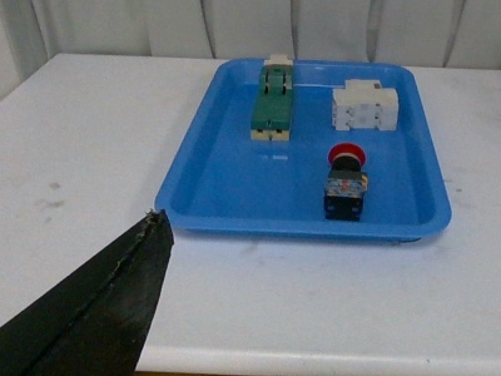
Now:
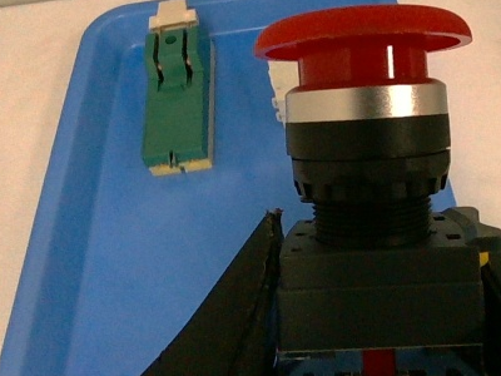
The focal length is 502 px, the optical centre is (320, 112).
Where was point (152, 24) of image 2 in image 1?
[266, 63]
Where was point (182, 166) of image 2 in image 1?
[271, 134]
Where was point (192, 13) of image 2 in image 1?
[290, 61]
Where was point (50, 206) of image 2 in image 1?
[195, 132]
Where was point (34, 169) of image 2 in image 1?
[174, 130]
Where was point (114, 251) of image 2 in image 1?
[223, 169]
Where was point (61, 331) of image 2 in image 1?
[190, 192]
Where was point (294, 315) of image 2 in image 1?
moved
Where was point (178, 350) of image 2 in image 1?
on the gripper
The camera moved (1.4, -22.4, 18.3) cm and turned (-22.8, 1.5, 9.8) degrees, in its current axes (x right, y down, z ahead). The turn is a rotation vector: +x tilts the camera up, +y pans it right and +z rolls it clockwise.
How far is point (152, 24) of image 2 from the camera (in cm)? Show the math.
In image 1: (266, 63)
Lens distortion: small
With the camera's turn undone = (266, 63) rotated by (22.8, -1.5, -9.8) degrees = (218, -145)
Parallax in y = -145 - 24 = -169 px
Pixels from centre = -145 - 112 = -257 px
Depth = (focal length · move down - pixels from centre · move ahead) / parallax = (502 · (-22.4) - (-257) · 18.3) / (-169) = (-11244.8 - (-4703.1)) / (-169) = -6541.7 / (-169) = 38.7 cm
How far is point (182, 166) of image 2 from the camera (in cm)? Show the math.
In image 1: (271, 134)
Lens distortion: small
With the camera's turn undone = (271, 134) rotated by (22.8, -1.5, -9.8) degrees = (241, -63)
Parallax in y = -63 - 166 = -229 px
Pixels from centre = -63 - 112 = -175 px
Depth = (focal length · move down - pixels from centre · move ahead) / parallax = (502 · (-22.4) - (-175) · 18.3) / (-229) = (-11244.8 - (-3202.5)) / (-229) = -8042.3 / (-229) = 35.1 cm
